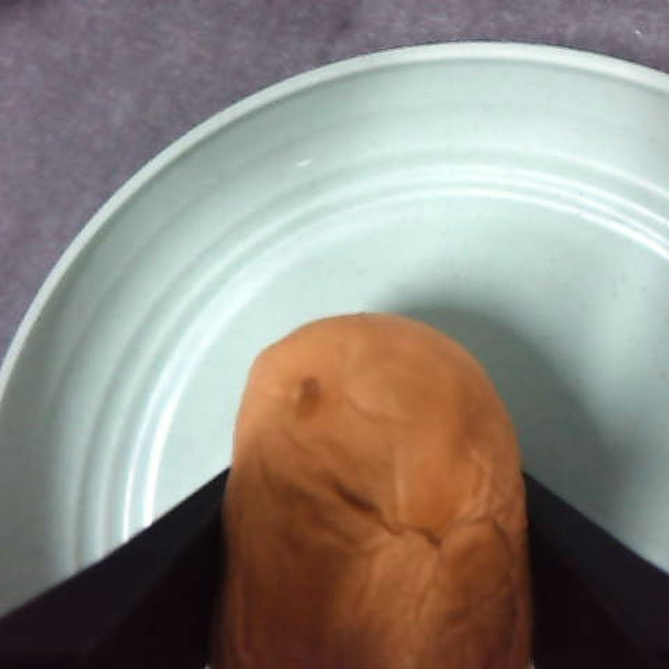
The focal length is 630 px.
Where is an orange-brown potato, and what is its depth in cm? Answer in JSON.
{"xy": [377, 519], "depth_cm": 8.7}
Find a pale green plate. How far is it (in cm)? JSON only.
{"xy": [574, 209], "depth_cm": 13.1}
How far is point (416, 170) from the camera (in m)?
0.138
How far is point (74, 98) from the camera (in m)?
0.179
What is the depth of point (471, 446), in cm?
9.3
